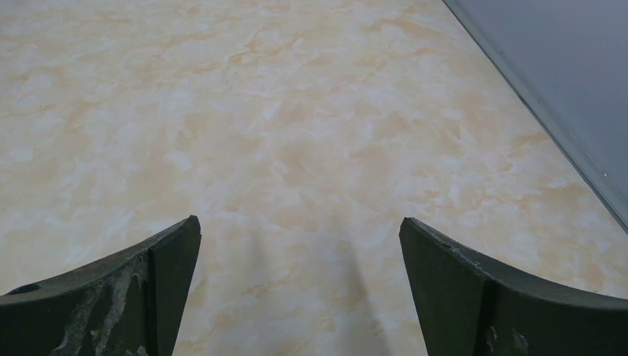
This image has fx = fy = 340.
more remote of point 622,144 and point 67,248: Point 622,144.
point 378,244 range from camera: 22 centimeters.
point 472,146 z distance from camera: 27 centimeters.
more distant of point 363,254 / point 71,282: Point 363,254.
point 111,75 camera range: 31 centimeters.
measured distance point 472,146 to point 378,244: 12 centimeters.
